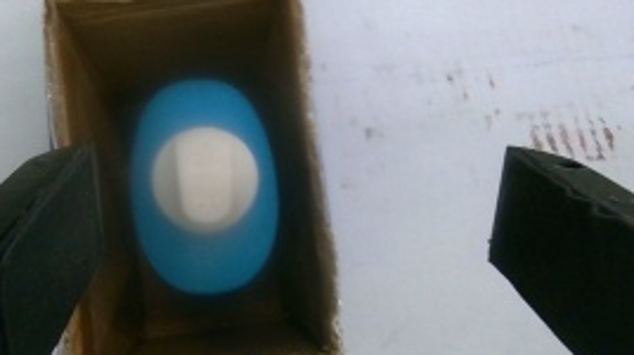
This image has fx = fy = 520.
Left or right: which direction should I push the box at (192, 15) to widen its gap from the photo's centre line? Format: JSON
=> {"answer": "left"}
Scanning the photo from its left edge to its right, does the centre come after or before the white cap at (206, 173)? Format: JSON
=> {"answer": "after"}
